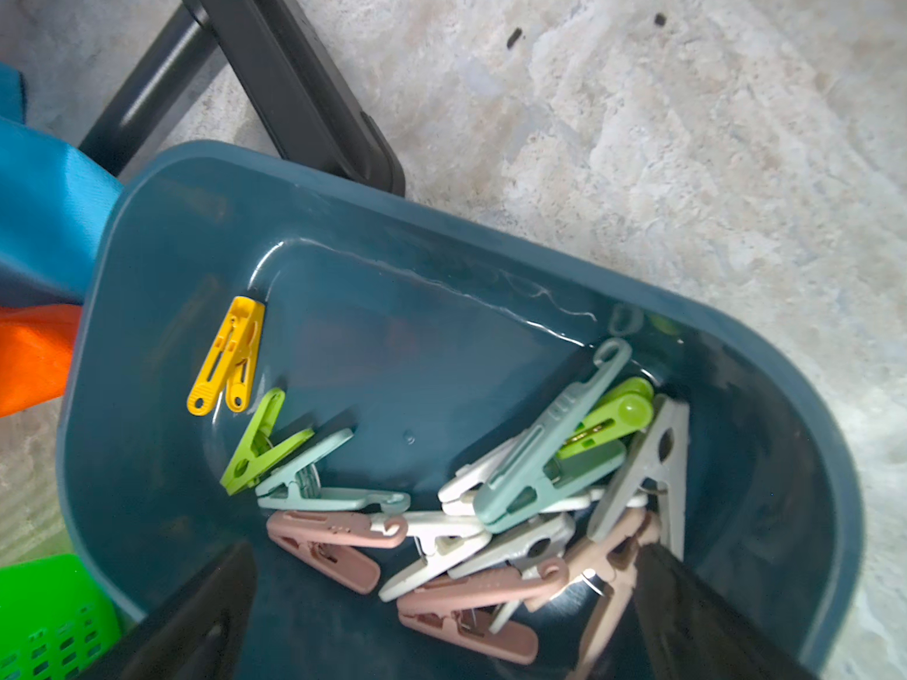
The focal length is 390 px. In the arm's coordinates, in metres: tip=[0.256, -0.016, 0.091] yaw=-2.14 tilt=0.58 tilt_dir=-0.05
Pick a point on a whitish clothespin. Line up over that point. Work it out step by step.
Whitish clothespin: pixel (450, 537)
Where the gripper would land: (496, 495)
Error right in the picture ≈ -0.022 m
Error up in the picture ≈ -0.025 m
Picture right, in the arm's axes = (cos(yaw), sin(yaw)) = (cos(-2.14), sin(-2.14)) = (-0.539, -0.842)
Picture up, in the arm's axes = (-sin(yaw), cos(yaw)) = (0.842, -0.539)
Move = error right · picture right + error up · picture up = -0.022 · (-0.539, -0.842) + (-0.025) · (0.842, -0.539) = (-0.009, 0.032) m
Goal = tip + move = (0.256, -0.016) + (-0.009, 0.032) = (0.247, 0.016) m
Distance to move = √((-0.009)² + 0.032²) = 0.033 m
Lined up already (within 0.02 m)? 0.033 ≥ 0.02, so no
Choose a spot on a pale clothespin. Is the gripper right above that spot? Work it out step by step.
Pale clothespin: pixel (438, 610)
Where the gripper would land: (496, 495)
Error right in the picture ≈ -0.024 m
Error up in the picture ≈ -0.048 m
Picture right, in the arm's axes = (cos(yaw), sin(yaw)) = (cos(-2.14), sin(-2.14)) = (-0.539, -0.842)
Picture up, in the arm's axes = (-sin(yaw), cos(yaw)) = (0.842, -0.539)
Move = error right · picture right + error up · picture up = -0.024 · (-0.539, -0.842) + (-0.048) · (0.842, -0.539) = (-0.027, 0.046) m
Goal = tip + move = (0.256, -0.016) + (-0.027, 0.046) = (0.229, 0.030) m
Distance to move = √((-0.027)² + 0.046²) = 0.053 m
Lined up (within 0.02 m)? 0.053 ≥ 0.02, so no
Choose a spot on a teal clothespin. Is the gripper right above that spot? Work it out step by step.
Teal clothespin: pixel (295, 479)
Where the gripper would land: (496, 495)
Error right in the picture ≈ -0.098 m
Error up in the picture ≈ -0.008 m, after correcting for the viewing angle (in raw pixels, the point is above the landing spot)
Picture right, in the arm's axes = (cos(yaw), sin(yaw)) = (cos(-2.14), sin(-2.14)) = (-0.539, -0.842)
Picture up, in the arm's axes = (-sin(yaw), cos(yaw)) = (0.842, -0.539)
Move = error right · picture right + error up · picture up = -0.098 · (-0.539, -0.842) + (-0.008) · (0.842, -0.539) = (0.046, 0.087) m
Goal = tip + move = (0.256, -0.016) + (0.046, 0.087) = (0.302, 0.071) m
Distance to move = √(0.046² + 0.087²) = 0.098 m
Lined up (within 0.02 m)? 0.098 ≥ 0.02, so no
